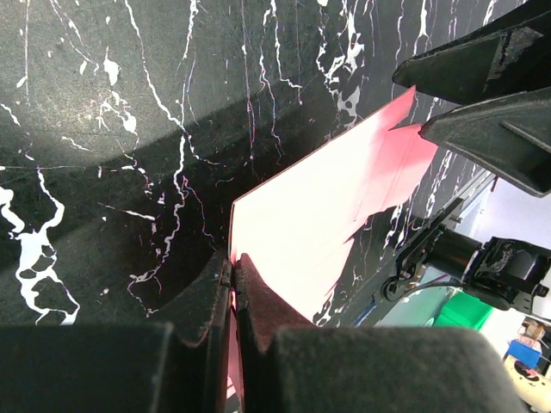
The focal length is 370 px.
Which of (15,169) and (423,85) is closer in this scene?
(15,169)

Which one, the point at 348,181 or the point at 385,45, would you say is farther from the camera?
the point at 385,45

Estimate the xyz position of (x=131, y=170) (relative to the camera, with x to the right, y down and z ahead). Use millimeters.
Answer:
(-64, -16, 159)

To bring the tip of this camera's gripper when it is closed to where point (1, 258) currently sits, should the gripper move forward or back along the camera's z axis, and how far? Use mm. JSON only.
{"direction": "back", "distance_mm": 18}

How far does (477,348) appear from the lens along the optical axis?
0.110 feet

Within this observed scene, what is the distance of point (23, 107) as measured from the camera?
4.64 inches

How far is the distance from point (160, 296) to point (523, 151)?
21.3cm

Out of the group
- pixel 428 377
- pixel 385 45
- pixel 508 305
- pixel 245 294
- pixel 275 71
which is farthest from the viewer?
pixel 508 305

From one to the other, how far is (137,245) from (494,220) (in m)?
0.822

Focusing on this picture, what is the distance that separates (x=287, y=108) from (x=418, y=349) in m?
0.202

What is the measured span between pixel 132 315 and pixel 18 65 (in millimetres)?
131

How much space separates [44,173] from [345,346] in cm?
13.7

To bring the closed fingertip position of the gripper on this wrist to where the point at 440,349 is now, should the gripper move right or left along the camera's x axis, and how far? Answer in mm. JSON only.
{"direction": "right", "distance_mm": 32}

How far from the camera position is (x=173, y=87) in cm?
15.9

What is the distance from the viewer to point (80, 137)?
13.6 cm

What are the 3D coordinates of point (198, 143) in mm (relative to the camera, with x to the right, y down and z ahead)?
(-38, -31, 182)

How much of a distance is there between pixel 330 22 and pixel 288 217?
0.119m

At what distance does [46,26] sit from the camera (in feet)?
0.376

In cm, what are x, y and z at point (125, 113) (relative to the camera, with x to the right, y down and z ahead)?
(-6.1, -3.8, 14.6)

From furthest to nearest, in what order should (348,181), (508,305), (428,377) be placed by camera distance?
(508,305), (348,181), (428,377)

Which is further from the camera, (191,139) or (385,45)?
(385,45)

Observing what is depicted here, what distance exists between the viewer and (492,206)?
2.637 feet

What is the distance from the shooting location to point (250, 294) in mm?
93

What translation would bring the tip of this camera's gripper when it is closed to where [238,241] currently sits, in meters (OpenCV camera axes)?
(0.002, -0.005, 0.005)

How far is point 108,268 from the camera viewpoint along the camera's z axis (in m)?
0.169

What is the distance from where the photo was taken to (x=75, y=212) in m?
0.146

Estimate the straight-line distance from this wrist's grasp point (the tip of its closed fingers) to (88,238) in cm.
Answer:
6.5
